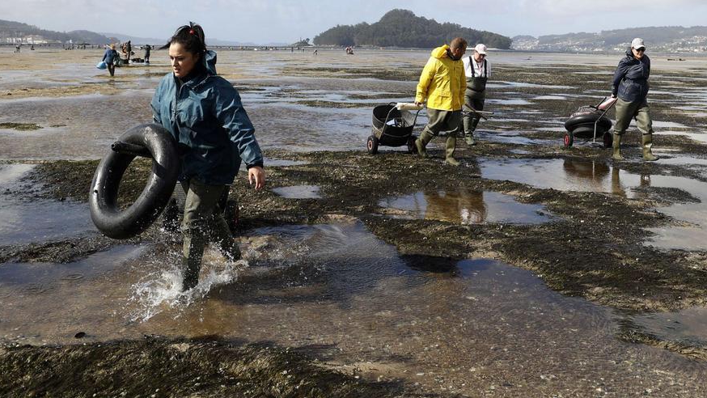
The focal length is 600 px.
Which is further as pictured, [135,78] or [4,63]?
[4,63]

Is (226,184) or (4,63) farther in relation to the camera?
(4,63)

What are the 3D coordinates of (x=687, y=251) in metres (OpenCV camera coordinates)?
(3.06, 0.49, 5.46)

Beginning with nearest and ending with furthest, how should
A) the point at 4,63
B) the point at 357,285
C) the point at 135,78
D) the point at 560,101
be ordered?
1. the point at 357,285
2. the point at 560,101
3. the point at 135,78
4. the point at 4,63

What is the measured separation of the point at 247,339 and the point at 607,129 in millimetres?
9619

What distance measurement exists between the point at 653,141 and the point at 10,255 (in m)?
11.5

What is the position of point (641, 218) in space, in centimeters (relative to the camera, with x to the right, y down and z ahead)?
(316, 21, 654)

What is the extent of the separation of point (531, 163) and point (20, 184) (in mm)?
7594

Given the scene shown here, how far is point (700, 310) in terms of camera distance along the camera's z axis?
14.1 ft

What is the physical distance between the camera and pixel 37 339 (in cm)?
369

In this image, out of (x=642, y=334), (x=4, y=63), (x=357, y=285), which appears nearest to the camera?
(x=642, y=334)

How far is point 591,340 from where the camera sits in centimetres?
379

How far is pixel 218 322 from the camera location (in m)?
3.99

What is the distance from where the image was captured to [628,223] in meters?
6.32

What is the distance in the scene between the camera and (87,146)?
10680mm

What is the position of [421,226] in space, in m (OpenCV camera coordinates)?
(0.71, 0.28, 6.17)

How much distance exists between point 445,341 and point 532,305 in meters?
0.94

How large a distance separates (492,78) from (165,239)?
104ft

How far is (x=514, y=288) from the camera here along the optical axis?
465cm

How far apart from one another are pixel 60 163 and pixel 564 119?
40.7 ft

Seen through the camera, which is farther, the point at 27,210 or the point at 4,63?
the point at 4,63

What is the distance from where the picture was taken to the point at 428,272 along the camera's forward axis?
16.4ft

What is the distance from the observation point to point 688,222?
6439 mm
